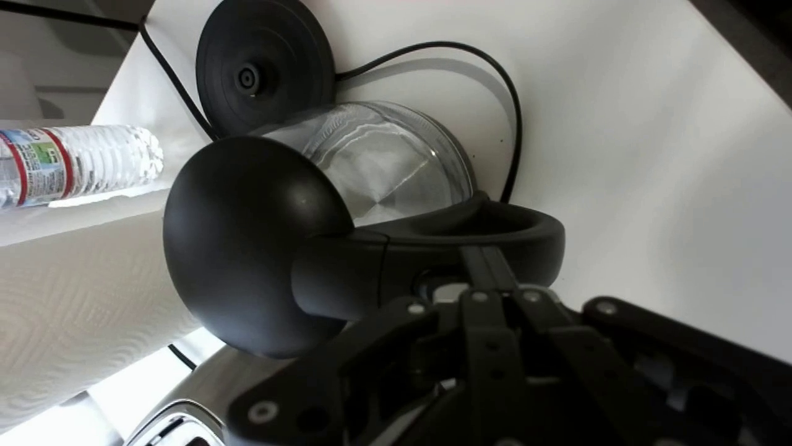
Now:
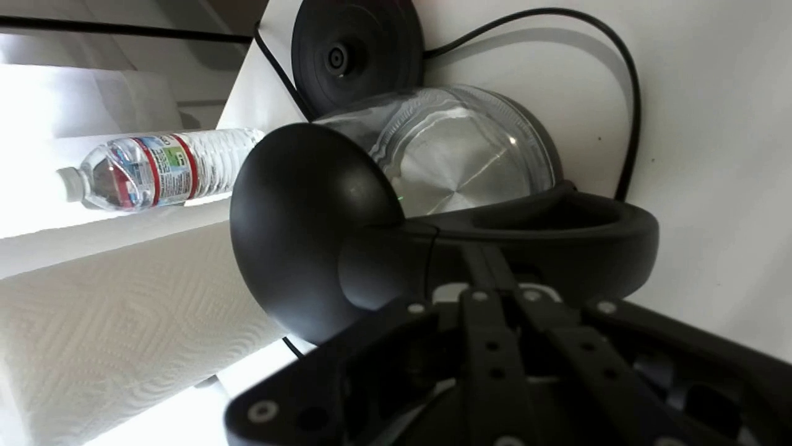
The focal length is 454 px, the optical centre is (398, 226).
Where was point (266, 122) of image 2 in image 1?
[152, 120]
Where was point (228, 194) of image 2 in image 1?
[108, 195]
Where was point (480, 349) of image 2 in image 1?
on the gripper
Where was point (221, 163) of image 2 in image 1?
[101, 161]
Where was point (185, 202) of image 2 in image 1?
[54, 202]
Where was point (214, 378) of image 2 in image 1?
[84, 393]
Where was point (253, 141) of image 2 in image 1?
[138, 139]
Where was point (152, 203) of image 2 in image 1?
[17, 203]
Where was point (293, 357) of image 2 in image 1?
[183, 365]
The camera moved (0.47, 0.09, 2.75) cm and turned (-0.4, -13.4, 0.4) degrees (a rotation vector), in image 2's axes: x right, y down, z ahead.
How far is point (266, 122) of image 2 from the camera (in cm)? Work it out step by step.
Same point in image 1: (152, 120)
Lens distortion: small
With the camera's turn undone = (152, 120) rotated by (0.4, 13.4, -0.4) degrees = (275, 128)
Disparity in x = 275 - 266 = 9 px, too small to triangulate
Depth ≈ 53.0 cm
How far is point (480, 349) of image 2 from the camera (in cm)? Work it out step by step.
Same point in image 1: it moves with the camera, so can't triangulate
Depth ≈ 9.6 cm
